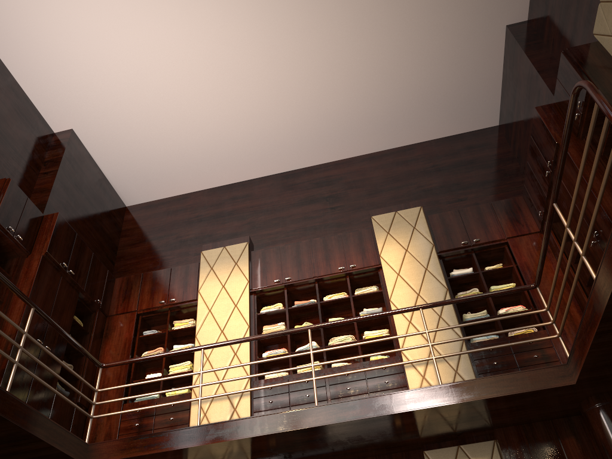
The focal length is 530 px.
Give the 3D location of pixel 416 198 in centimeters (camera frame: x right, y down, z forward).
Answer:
(140, -40, 675)

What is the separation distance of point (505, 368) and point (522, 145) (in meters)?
2.96

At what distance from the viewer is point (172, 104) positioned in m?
6.62

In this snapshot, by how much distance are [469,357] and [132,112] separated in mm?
4866

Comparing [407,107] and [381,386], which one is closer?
[381,386]

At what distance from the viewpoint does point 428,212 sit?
6.56 meters

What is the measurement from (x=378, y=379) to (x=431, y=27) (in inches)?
157

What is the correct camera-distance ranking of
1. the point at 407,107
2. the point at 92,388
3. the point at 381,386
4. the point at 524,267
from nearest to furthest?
the point at 92,388
the point at 381,386
the point at 524,267
the point at 407,107

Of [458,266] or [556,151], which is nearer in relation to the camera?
[556,151]

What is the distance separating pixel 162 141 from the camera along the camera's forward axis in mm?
7026

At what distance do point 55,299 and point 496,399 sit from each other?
165 inches

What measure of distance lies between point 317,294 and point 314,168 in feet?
7.61

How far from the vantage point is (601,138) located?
9.05 ft

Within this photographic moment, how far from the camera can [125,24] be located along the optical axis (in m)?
5.81

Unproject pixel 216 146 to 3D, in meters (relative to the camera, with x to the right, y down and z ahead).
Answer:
(-1.21, -1.12, 7.17)

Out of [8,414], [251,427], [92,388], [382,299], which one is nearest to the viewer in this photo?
[8,414]

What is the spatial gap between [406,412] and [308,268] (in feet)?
7.77

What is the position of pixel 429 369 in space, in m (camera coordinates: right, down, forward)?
(1.14, 1.29, 4.87)

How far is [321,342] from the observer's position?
5.72 meters

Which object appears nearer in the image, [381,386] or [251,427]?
[251,427]

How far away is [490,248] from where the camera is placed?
5741mm

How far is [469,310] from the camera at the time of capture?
5.58 m

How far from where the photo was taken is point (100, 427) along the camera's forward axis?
5.27m
